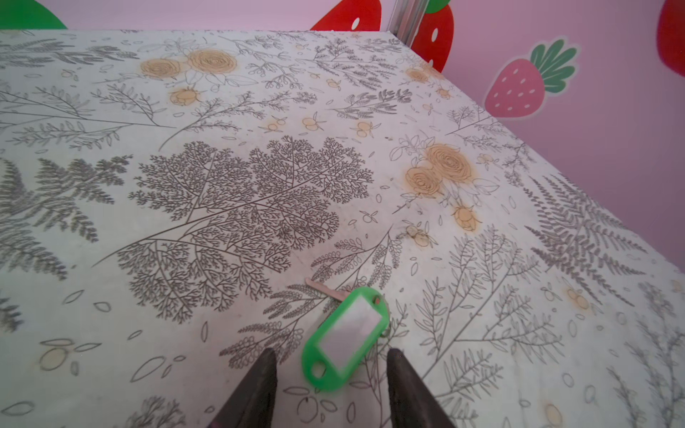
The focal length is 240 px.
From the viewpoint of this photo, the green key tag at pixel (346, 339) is 11cm away.
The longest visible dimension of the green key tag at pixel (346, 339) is 5cm.
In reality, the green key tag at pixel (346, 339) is 2cm wide.
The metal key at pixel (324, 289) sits 12cm from the camera.
